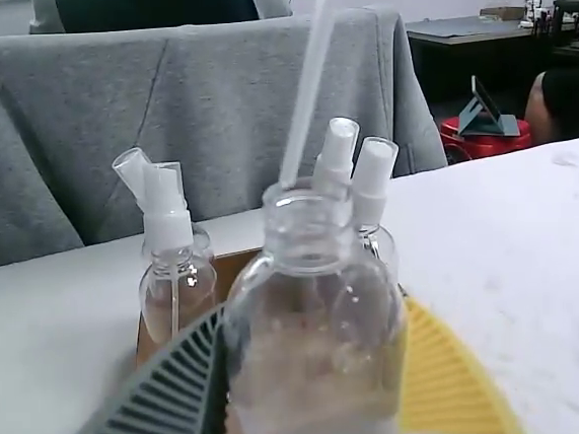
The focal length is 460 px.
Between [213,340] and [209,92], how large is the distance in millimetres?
364

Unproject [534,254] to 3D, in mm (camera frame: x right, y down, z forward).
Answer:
(211, 32, 390)

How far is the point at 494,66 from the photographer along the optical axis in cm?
183.9

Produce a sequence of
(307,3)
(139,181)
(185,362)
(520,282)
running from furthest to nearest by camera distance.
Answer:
(307,3), (520,282), (139,181), (185,362)

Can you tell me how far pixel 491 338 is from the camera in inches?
12.13

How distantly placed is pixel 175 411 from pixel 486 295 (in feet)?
1.030

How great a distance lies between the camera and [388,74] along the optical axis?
0.526 m

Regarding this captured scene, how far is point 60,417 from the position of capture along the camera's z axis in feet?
0.939

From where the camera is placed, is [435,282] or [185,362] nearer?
[185,362]

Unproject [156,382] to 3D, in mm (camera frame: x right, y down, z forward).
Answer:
(-26, 33, 91)

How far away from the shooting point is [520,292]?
347 mm

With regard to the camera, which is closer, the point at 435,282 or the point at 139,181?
the point at 139,181

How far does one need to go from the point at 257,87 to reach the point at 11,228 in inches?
10.66

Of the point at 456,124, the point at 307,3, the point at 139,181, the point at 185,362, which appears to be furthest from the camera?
the point at 307,3

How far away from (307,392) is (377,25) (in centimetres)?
47.5

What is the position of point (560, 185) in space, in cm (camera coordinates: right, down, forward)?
(29.8, -3.5, 49.9)

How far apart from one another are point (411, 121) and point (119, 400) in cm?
53.4

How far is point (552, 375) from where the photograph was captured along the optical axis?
27.5cm

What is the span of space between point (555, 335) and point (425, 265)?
113 millimetres

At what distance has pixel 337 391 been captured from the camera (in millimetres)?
96

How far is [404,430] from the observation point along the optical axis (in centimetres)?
8.2

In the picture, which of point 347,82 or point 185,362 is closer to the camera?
point 185,362

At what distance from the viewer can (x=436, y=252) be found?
40.6cm
